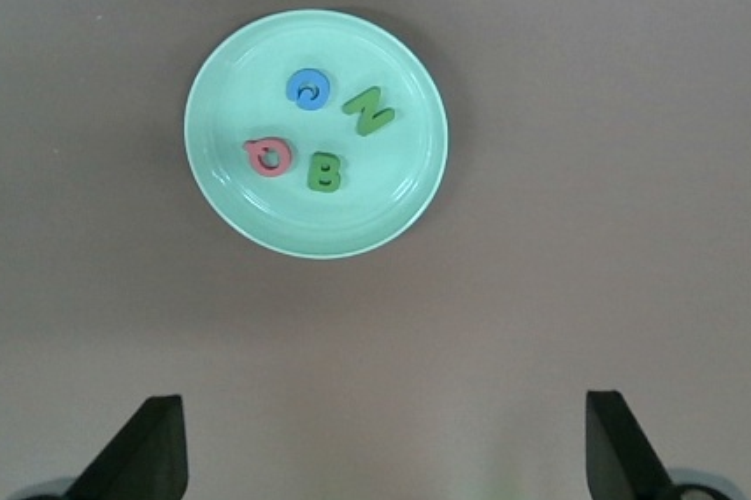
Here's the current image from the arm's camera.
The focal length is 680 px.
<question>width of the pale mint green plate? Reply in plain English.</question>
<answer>Edge to edge, the pale mint green plate spans 0.197 m.</answer>
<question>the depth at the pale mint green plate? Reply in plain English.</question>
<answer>Measured from the camera, the pale mint green plate is 0.544 m away.</answer>
